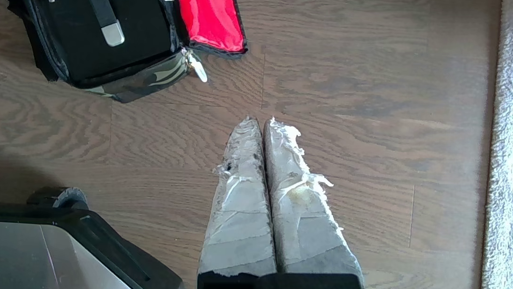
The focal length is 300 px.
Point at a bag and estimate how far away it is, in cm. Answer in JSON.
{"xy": [118, 30], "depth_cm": 45.2}
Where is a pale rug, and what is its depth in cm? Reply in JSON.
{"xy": [507, 280], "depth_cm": 60.1}
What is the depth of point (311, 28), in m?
0.591
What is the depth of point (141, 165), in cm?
60.5
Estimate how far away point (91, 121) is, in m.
0.605
